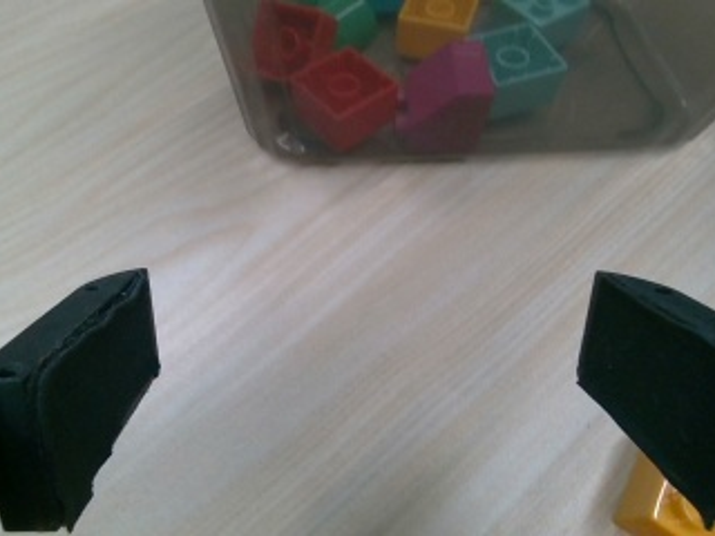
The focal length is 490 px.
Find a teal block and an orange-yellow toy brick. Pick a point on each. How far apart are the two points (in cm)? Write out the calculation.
Teal block: at (526, 61), depth: about 15.9 cm
Orange-yellow toy brick: at (436, 27), depth: about 14.8 cm
Gap in the image plane: about 3.3 cm
Depth gap = 15.9 - 14.8 = 1.1 cm
Straight-line distance = sqrt(gap in the image plane^2 + depth gap^2) = sqrt(3.3^2 + 1.1^2) = 3.5 cm
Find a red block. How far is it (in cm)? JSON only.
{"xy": [345, 92], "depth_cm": 17.2}
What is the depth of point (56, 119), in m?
0.233
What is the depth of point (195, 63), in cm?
25.0
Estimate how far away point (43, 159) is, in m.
0.219
